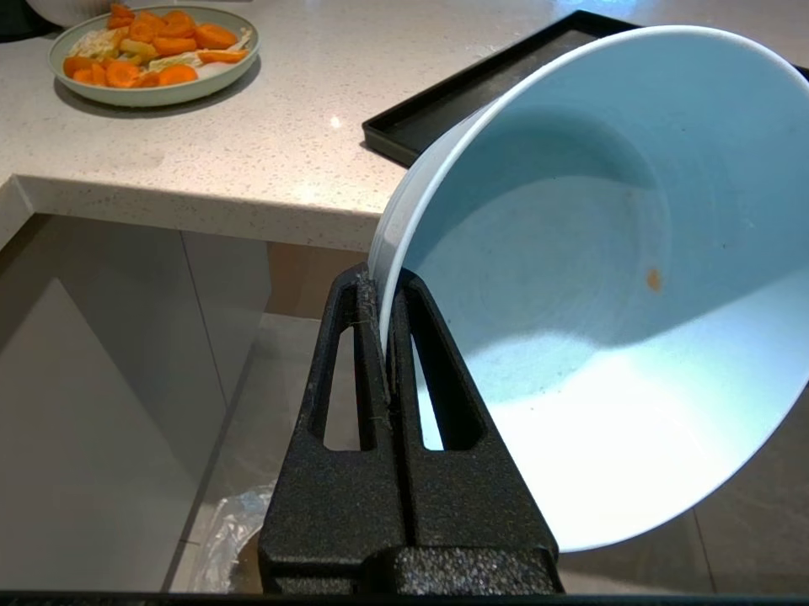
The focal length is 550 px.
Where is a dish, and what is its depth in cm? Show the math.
Position in the image: (155, 55)
Opposite edges: (50, 54), (255, 57)
Span in pixels = sqrt((255 - 50)^2 + (57 - 54)^2) = 205 px
Actual span ≈ 18.9 cm
Depth = focal length * actual span / span in pixels = 550 * 18.9 / 205 = 50.7 cm
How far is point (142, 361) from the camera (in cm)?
71.5
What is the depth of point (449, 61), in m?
0.565
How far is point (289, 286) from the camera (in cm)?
145.7
